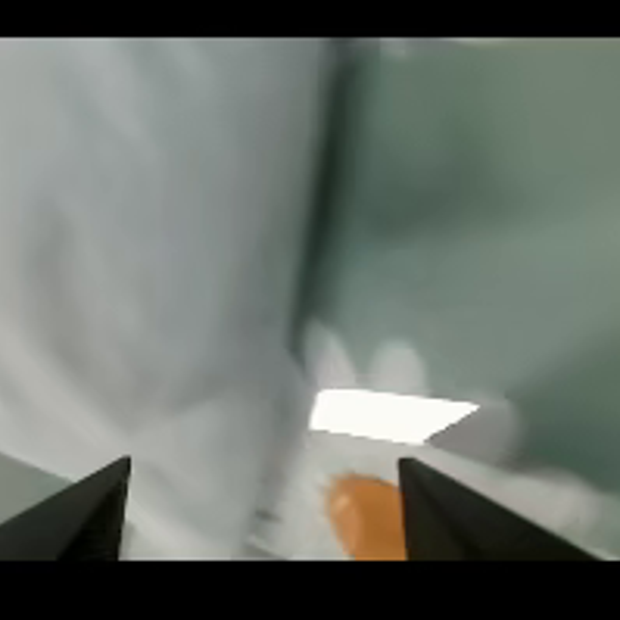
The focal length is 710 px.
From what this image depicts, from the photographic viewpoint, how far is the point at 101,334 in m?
0.243

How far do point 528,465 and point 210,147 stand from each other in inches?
4.04

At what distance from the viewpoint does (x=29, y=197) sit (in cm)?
23.0

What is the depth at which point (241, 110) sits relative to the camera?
0.525 feet

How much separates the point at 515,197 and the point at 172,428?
0.500ft

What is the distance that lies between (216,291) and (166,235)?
0.069 ft

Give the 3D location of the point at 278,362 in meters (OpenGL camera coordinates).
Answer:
(-0.008, -0.014, -0.193)

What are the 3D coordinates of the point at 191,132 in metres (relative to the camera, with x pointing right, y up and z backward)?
(-0.029, 0.043, -0.172)

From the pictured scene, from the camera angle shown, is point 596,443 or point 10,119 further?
point 10,119

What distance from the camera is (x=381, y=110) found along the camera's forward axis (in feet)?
0.459

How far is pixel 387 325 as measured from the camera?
163 mm

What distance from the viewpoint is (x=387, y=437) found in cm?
18.1

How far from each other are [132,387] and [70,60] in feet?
0.363

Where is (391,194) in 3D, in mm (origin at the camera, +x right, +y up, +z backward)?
(16, 23, -147)

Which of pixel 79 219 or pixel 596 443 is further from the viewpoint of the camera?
pixel 79 219

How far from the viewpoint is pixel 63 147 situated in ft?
0.678

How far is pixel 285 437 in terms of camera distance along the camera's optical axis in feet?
0.678

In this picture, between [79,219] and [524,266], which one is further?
[79,219]

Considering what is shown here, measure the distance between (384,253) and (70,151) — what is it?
0.106 m

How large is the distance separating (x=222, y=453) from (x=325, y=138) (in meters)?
0.120

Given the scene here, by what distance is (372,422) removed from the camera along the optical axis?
0.595ft
